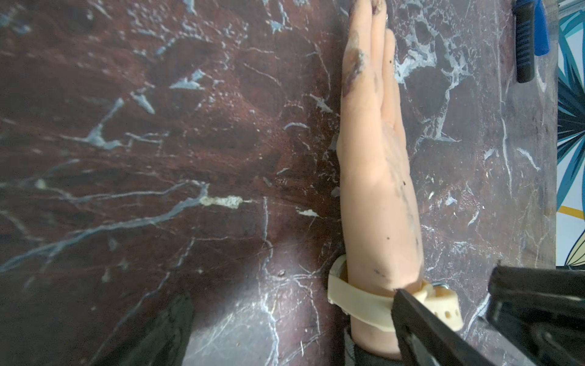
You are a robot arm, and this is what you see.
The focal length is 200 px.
> distance from camera to pixel [206, 275] (m)? Return JSON.
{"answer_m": 0.102}
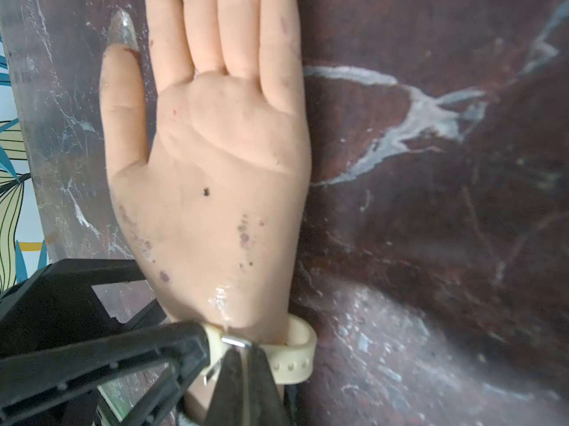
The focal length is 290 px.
> distance from camera to pixel [530, 163] (m)? Return JSON.
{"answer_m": 0.079}
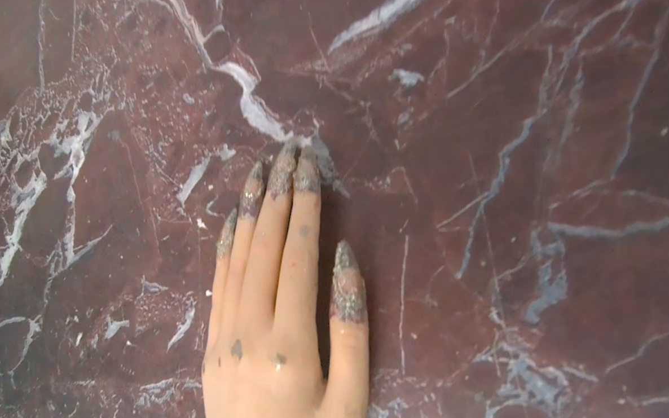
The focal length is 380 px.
> distance from camera to pixel [299, 96] (m)? Return JSON.
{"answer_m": 0.216}
